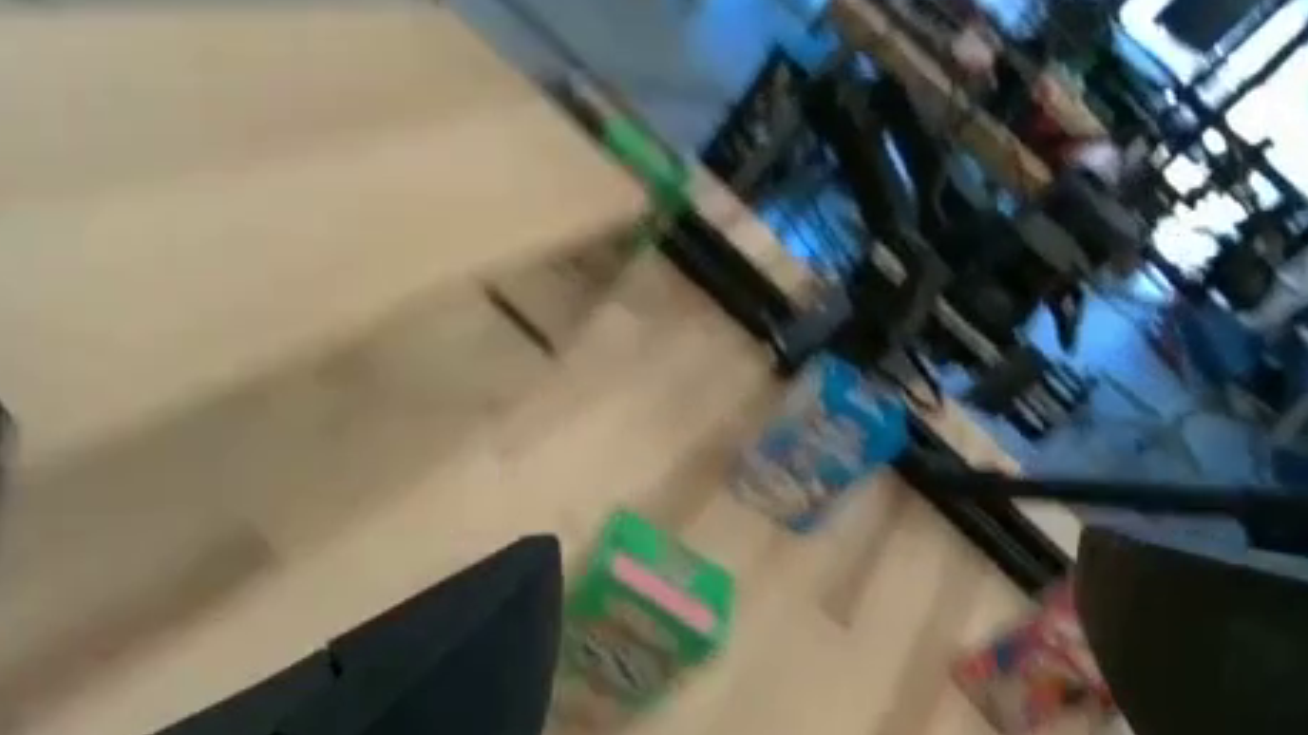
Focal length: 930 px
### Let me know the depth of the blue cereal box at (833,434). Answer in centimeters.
64 centimeters.

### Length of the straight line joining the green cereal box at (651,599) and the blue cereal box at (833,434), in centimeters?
26 centimeters.

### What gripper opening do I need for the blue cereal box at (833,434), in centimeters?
8 centimeters.

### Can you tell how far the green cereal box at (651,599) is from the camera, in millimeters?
405 millimeters.

